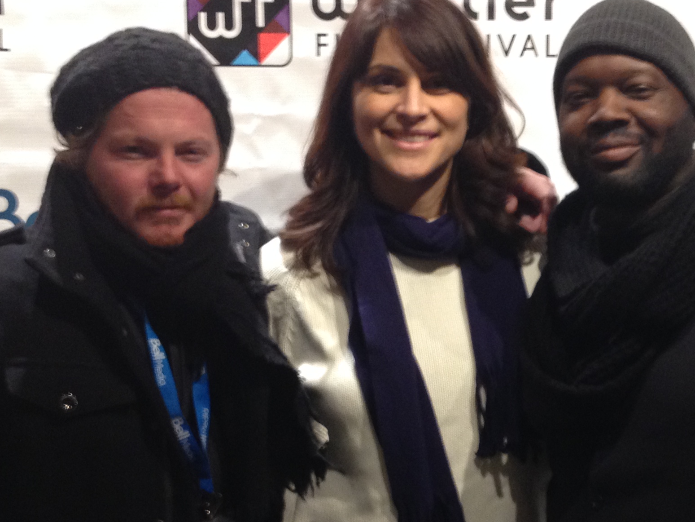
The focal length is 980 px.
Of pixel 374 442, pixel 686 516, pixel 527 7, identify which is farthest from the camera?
pixel 527 7

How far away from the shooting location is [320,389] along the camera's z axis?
144 cm

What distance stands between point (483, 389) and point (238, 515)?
40cm

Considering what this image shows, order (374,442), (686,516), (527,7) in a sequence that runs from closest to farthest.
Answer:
(686,516)
(374,442)
(527,7)

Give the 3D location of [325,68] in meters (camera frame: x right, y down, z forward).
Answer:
(-0.04, -0.37, 2.01)

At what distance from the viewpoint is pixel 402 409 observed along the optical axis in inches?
54.0

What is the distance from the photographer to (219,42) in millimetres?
2019

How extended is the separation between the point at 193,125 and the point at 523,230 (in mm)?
525

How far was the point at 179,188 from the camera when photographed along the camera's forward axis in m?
1.32

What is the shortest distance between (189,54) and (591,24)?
1.73 feet

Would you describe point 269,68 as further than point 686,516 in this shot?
Yes

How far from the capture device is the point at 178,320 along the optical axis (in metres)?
1.38

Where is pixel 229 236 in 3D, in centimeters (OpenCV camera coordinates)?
(-16, -3, 144)

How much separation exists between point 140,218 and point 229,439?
33cm

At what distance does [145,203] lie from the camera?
4.35 feet

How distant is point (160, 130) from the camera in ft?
4.32

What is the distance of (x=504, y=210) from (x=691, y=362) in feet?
1.53

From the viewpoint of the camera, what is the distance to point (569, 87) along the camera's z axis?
51.4 inches

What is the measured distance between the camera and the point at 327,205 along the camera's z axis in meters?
1.54

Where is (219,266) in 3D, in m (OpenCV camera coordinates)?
(-0.17, 0.01, 1.38)

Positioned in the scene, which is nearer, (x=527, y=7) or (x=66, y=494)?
(x=66, y=494)

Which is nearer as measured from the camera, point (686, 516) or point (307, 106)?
point (686, 516)

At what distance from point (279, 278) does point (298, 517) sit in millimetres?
361
